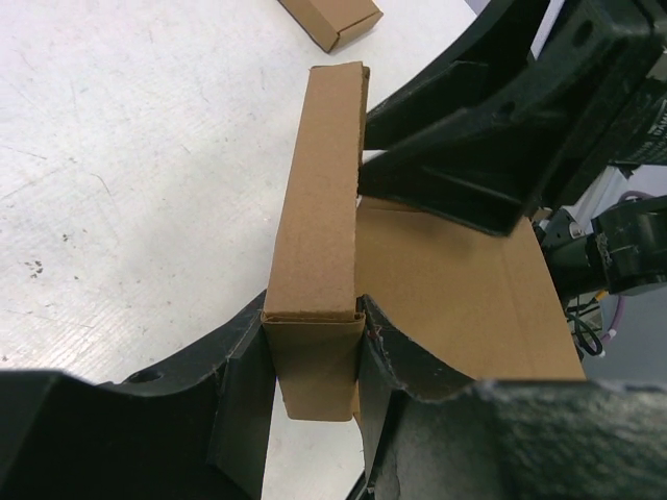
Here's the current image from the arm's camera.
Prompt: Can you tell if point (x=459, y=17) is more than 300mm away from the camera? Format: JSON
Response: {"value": true}

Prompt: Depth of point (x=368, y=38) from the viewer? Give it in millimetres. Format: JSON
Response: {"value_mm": 466}

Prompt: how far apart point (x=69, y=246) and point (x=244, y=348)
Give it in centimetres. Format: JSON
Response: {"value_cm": 23.8}

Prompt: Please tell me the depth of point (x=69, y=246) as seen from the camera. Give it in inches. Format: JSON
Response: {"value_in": 10.6}

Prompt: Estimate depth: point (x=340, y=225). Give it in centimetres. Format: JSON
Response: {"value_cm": 11.7}

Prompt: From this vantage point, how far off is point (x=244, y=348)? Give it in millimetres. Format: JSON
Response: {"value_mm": 91}

